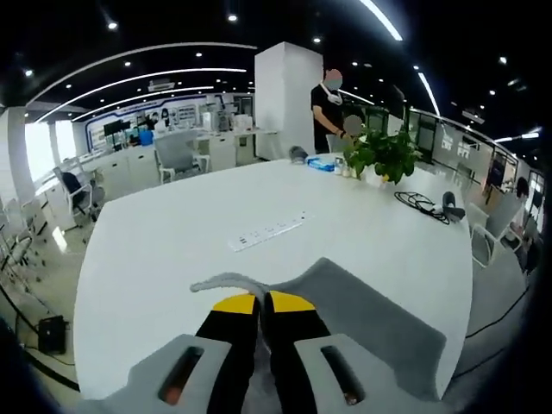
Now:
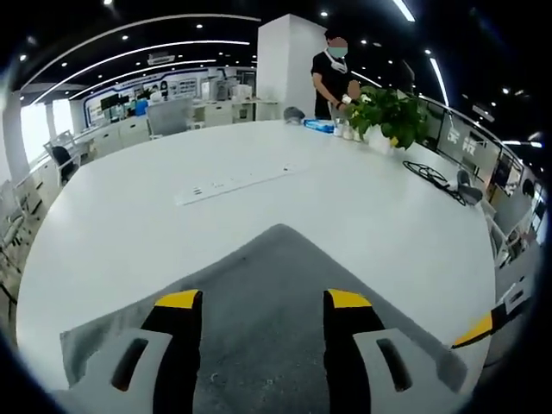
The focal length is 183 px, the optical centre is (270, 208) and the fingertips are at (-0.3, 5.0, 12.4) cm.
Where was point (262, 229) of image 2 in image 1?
[311, 263]
